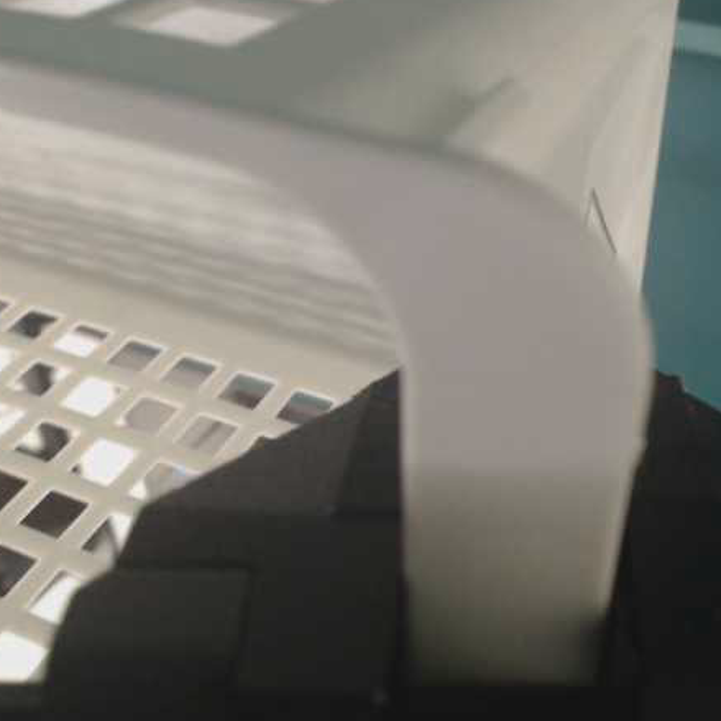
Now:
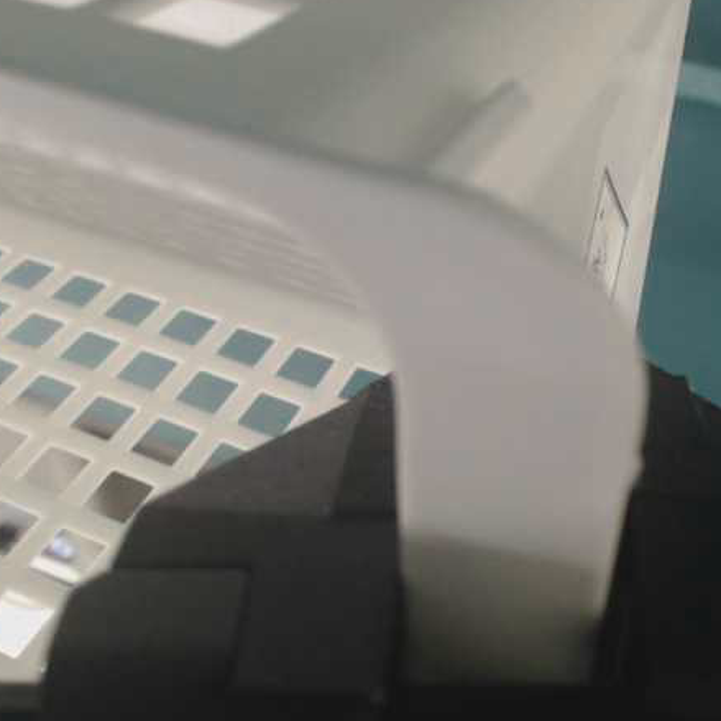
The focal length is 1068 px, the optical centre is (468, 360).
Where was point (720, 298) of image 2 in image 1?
out of view
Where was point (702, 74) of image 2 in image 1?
out of view
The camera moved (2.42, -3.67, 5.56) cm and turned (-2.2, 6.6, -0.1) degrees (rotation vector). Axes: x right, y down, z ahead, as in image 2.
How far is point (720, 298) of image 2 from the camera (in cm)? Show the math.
Match in image 1: out of view, so can't triangulate
Estimated depth: about 43.9 cm
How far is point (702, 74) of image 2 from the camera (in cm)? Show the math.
Match in image 1: out of view, so can't triangulate
Estimated depth: about 39.2 cm
